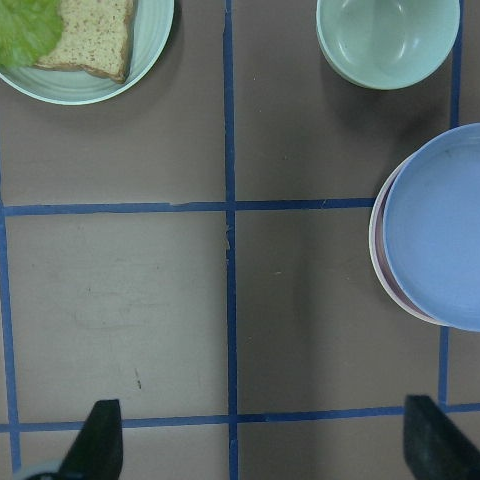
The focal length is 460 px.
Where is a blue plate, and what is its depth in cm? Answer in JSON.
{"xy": [462, 215], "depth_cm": 50.1}
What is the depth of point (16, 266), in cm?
49.2
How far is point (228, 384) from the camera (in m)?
0.52
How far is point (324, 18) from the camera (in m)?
0.45
